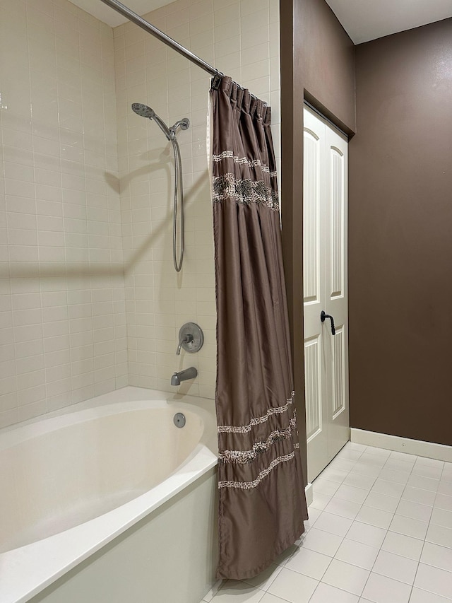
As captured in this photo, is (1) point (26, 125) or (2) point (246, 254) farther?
(1) point (26, 125)

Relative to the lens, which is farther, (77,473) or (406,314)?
(406,314)

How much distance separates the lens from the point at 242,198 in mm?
1736

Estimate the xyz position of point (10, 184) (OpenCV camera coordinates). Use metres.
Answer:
(-0.97, -0.53, 1.96)

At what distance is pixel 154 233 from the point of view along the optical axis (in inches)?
97.1

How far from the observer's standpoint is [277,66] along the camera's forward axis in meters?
2.01

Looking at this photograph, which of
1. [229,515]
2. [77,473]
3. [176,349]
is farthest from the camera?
[176,349]

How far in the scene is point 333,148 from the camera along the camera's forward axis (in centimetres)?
265

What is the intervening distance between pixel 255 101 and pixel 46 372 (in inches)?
62.8

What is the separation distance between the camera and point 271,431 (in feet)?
5.87

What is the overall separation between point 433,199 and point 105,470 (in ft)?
7.83

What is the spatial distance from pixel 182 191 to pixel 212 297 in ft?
1.94

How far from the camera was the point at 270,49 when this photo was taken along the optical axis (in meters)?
2.02

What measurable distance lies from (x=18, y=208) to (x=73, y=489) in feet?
4.30

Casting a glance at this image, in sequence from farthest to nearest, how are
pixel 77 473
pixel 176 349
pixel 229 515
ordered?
pixel 176 349
pixel 77 473
pixel 229 515

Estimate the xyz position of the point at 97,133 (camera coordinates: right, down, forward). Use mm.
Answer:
(-714, -936, 2422)

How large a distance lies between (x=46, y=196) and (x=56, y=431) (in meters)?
1.12

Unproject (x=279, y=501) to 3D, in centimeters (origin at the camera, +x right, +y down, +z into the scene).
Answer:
(22, 82, 179)

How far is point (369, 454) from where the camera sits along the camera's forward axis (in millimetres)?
2807

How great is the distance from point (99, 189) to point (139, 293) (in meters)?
0.63

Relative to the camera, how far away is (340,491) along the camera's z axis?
7.77ft

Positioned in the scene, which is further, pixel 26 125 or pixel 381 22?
pixel 381 22

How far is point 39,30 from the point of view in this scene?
2.09 m
